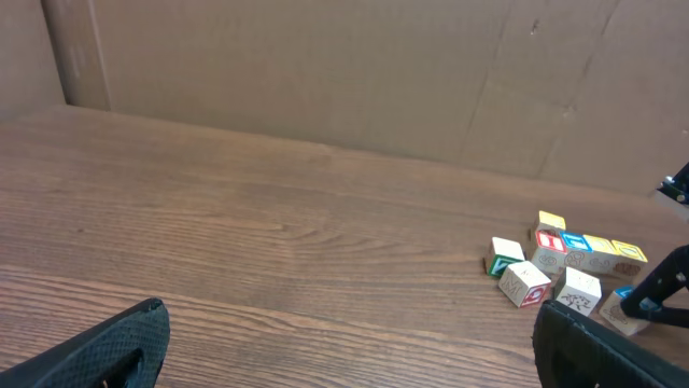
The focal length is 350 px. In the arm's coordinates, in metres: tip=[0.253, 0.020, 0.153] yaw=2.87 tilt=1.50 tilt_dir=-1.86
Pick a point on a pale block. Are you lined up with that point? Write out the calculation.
Pale block: at (630, 324)
Going straight down, the gripper lands: below the image
Gap right in the image: about 0.295 m
Gap up in the image: about 0.155 m
Image right, in the arm's axes = (cos(yaw), sin(yaw)) = (cos(2.87), sin(2.87)) = (-0.963, 0.268)
Image up, in the arm's axes = (-sin(yaw), cos(yaw)) = (-0.268, -0.963)
Move = gap right * image right + gap up * image up = 0.295 * (-0.963, 0.268) + 0.155 * (-0.268, -0.963) = (-0.326, -0.070) m
New position = tip + move = (0.253, 0.020) + (-0.326, -0.070) = (-0.073, -0.050) m
Distance to move = sqrt((-0.326)^2 + (-0.070)^2) = 0.333 m
Lined up (within 0.02 m)? 0.333 >= 0.02, so no
